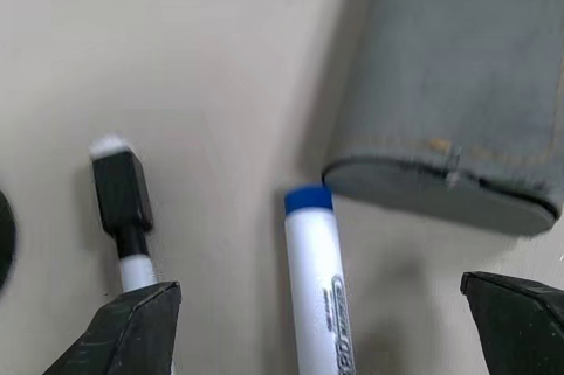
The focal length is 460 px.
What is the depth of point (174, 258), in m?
0.132
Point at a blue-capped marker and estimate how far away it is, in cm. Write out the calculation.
Pixel: (323, 358)
Endpoints: (297, 349), (351, 343)
Size in the image = √((351 - 297)² + (349 - 343)²) = 54 px
Real size ≈ 1.3 cm
Distance = focal length × real size / size in the image = 460 × 1.3 / 54 = 11.1 cm
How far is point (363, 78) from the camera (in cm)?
11.6
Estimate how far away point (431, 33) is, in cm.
11.5
